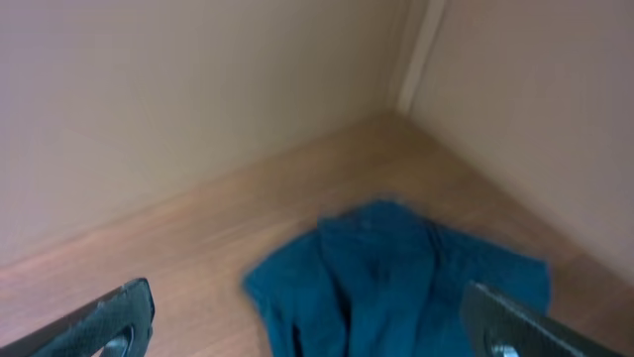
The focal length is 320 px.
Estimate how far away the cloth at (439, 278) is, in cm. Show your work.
Actual span ≈ 38.2 cm
Opposite edges: (245, 278), (548, 278)
Apparent span = 548 - 245 = 303 px
Distance = focal length * actual span / apparent span = 320 * 38.2 / 303 = 40.3 cm
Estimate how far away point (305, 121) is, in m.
0.550
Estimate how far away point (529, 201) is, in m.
0.492
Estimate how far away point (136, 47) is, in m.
0.337
